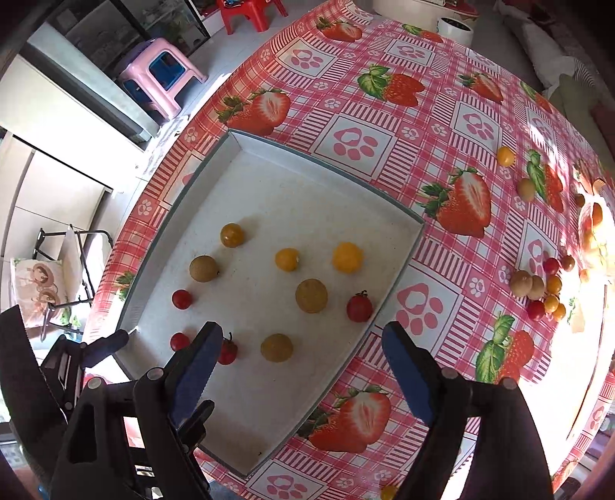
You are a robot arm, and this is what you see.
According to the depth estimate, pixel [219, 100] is 21.1 centimeters from the camera.
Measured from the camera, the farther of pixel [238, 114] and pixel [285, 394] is pixel [238, 114].
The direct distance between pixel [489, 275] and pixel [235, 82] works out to 34.5 centimeters.
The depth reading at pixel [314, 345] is 19.3 centimeters.
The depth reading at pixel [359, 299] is 18.0 centimeters.
